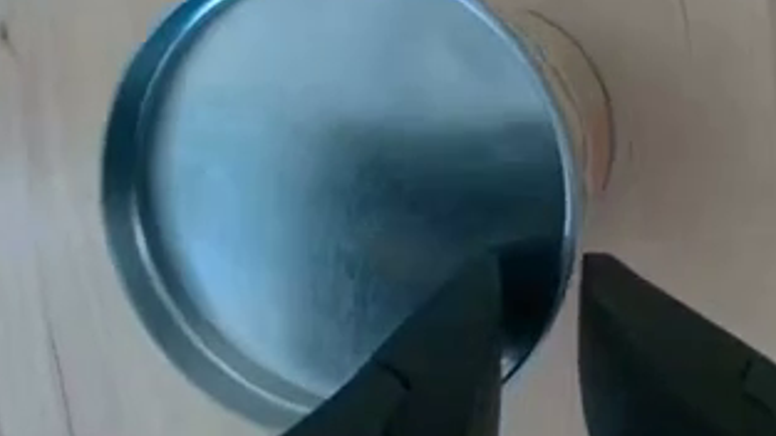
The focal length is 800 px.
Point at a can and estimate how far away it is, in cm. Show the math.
Pixel: (360, 125)
Edge pixels: (118, 94), (565, 291)
Size in pixels = sqrt((565 - 118)^2 + (291 - 94)^2) = 488 px
True size ≈ 7.3 cm
Distance = focal length * true size / size in pixels = 800 * 7.3 / 488 = 12.0 cm
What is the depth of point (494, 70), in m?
0.11
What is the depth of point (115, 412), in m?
0.23
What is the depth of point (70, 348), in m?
0.23
